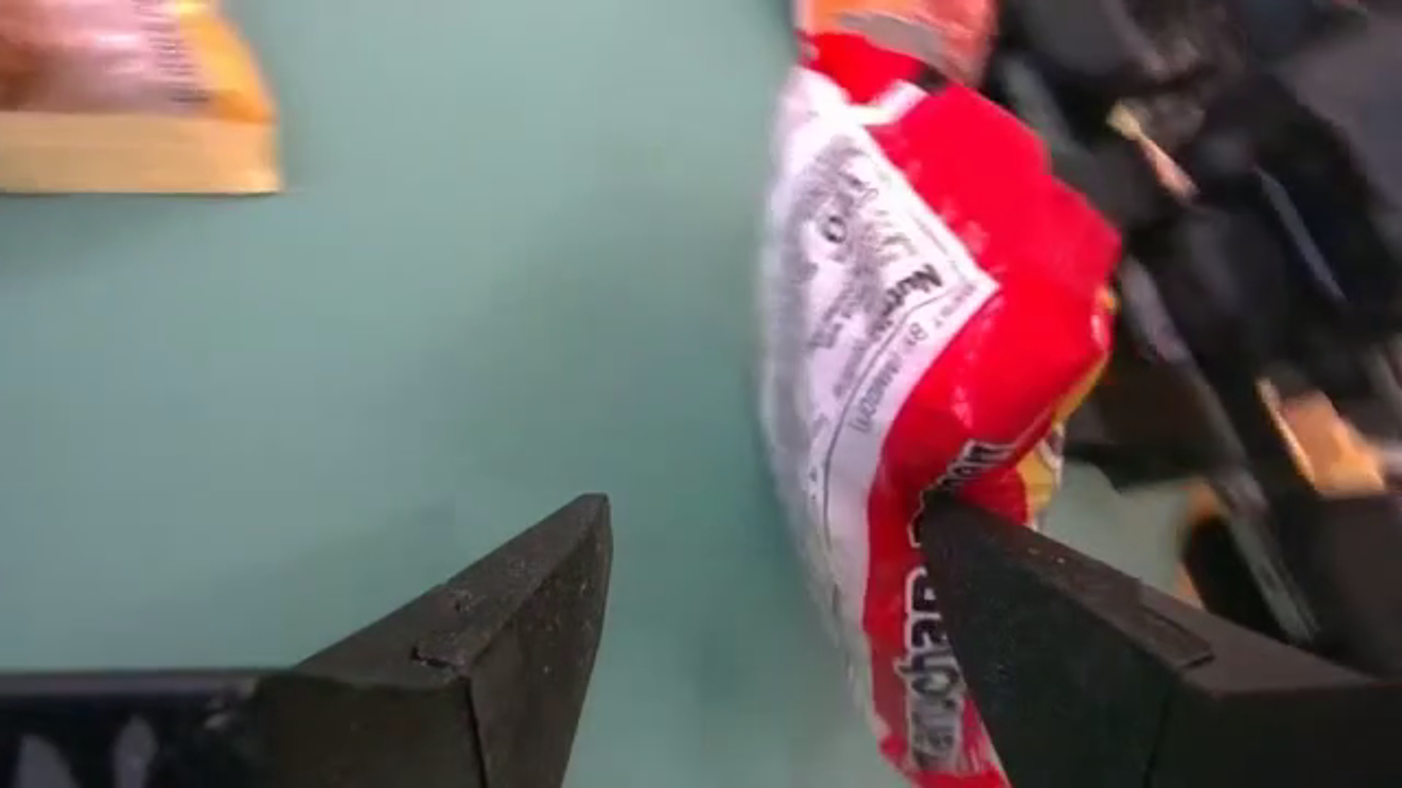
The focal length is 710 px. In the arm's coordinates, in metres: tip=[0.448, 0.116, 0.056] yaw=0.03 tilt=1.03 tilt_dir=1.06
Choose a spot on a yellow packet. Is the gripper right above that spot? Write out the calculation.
Yellow packet: at (134, 95)
Going straight down, the gripper lands at: (772, 524)
Gap right in the image ≈ -0.095 m
Gap up in the image ≈ 0.061 m
Image right, in the arm's axes = (cos(yaw), sin(yaw)) = (cos(0.03), sin(0.03)) = (1.000, 0.030)
Image up, in the arm's axes = (-sin(yaw), cos(yaw)) = (-0.030, 1.000)
Move = gap right × image right + gap up × image up = -0.095 × (1.000, 0.030) + 0.061 × (-0.030, 1.000) = (-0.097, 0.058) m
New position = tip + move = (0.448, 0.116) + (-0.097, 0.058) = (0.351, 0.174) m
Distance to move = √((-0.097)² + 0.058²) = 0.113 m
Lined up (within 0.02 m)? 0.113 ≥ 0.02, so no
